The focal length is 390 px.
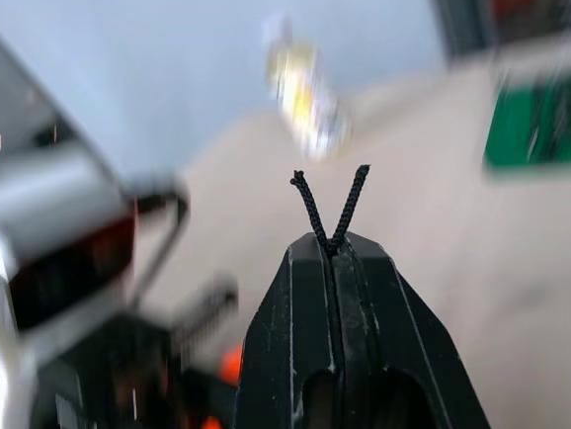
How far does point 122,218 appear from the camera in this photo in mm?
125

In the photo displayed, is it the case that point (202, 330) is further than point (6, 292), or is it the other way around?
point (202, 330)

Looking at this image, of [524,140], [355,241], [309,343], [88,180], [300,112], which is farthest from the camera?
[300,112]

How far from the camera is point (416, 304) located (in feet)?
0.229

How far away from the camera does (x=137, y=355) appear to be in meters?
0.134

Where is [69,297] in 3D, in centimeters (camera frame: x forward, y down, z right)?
(13.2, 2.8, -7.3)

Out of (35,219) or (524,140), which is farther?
(524,140)

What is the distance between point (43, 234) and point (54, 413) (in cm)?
6.5

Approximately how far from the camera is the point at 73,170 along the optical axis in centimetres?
11.8

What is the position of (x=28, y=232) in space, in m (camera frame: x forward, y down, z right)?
(0.106, 0.005, -0.071)

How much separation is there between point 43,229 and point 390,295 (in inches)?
3.77

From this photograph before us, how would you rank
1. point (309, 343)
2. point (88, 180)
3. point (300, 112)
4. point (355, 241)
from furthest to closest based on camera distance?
point (300, 112) > point (88, 180) > point (355, 241) > point (309, 343)

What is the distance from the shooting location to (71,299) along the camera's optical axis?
0.133m

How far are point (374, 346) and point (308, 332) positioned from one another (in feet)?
0.035

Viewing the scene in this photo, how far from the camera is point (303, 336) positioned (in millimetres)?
62

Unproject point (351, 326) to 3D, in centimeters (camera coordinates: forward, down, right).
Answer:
(6.4, 1.8, 1.1)

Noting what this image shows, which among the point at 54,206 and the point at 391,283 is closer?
the point at 391,283

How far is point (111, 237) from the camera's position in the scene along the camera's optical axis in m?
0.129

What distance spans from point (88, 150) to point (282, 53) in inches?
14.13

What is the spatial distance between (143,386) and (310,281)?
0.314ft

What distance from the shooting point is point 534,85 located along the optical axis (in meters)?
0.360

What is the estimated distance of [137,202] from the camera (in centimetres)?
13.4

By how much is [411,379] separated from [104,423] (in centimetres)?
11.1
